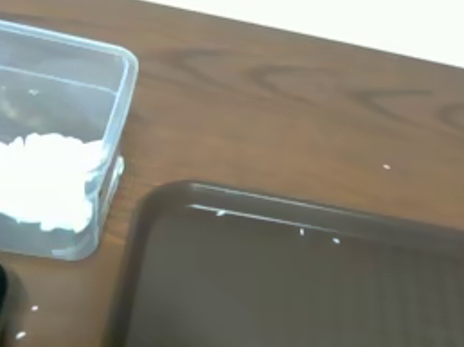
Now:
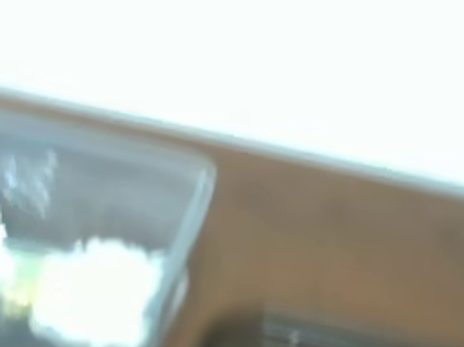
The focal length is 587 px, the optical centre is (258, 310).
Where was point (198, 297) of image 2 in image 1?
[135, 170]
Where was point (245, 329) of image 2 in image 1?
[177, 203]
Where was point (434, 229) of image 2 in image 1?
[354, 93]
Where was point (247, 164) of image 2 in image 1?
[174, 31]
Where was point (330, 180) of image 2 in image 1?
[256, 45]
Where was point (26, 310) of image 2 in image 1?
out of view
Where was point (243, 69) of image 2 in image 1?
out of view
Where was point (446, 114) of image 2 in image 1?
out of view
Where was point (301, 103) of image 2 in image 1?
out of view
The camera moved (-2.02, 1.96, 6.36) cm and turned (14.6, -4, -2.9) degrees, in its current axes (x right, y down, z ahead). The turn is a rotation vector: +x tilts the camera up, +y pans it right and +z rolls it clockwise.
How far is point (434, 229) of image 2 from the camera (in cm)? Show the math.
Match in image 1: (354, 93)
Lens distortion: small
With the camera's turn undone = (354, 93) rotated by (-14.6, 4, 2.9) degrees = (397, 256)
Disparity in x = 397 − 434 = -37 px
Pixels from centre = 397 − 258 = 139 px
Depth = (focal length × move right − pixels from centre × move ahead) / disparity = (587 × (-2.02) − 139 × 6.36) / (-37) = (-1185.74 − 884.04) / (-37) = -2069.78 / (-37) = 55.9 cm
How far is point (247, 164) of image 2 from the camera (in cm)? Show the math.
Match in image 1: (174, 31)
Lens distortion: small
With the camera's turn undone = (174, 31) rotated by (-14.6, 4, 2.9) degrees = (230, 196)
Disparity in y = 196 − 164 = 32 px
Pixels from centre = 196 − 310 = -114 px
Depth = (focal length × move down − pixels from centre × move ahead) / disparity = (587 × 1.96 − (-114) × 6.36) / 32 = (1150.52 − (-725.04)) / 32 = 1875.56 / 32 = 58.6 cm
